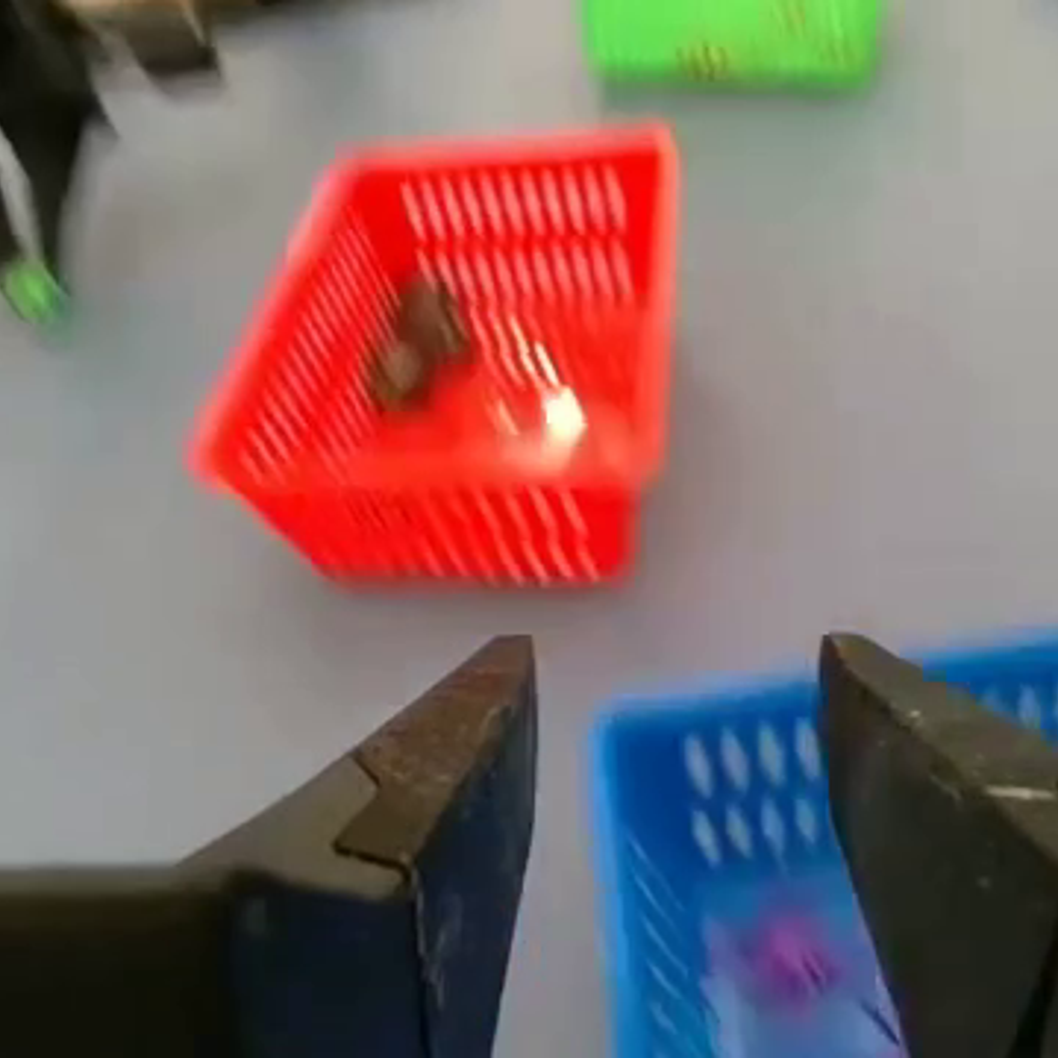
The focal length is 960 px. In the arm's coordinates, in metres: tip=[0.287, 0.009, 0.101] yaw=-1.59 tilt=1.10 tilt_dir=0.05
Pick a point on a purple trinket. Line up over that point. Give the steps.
Purple trinket: pixel (780, 950)
Spot straight below the gripper: (716, 989)
Gap right in the picture ≈ 0.014 m
Gap up in the picture ≈ 0.007 m
Picture right, in the arm's axes = (cos(yaw), sin(yaw)) = (cos(-1.59), sin(-1.59)) = (-0.019, -1.000)
Picture up, in the arm's axes = (-sin(yaw), cos(yaw)) = (1.000, -0.019)
Move = gap right * picture right + gap up * picture up = 0.014 * (-0.019, -1.000) + 0.007 * (1.000, -0.019) = (0.007, -0.014) m
New position = tip + move = (0.287, 0.009) + (0.007, -0.014) = (0.294, -0.005) m
Distance to move = sqrt(0.007^2 + (-0.014)^2) = 0.016 m
Lined up before moving (within 0.02 m)? 0.016 < 0.02, so yes
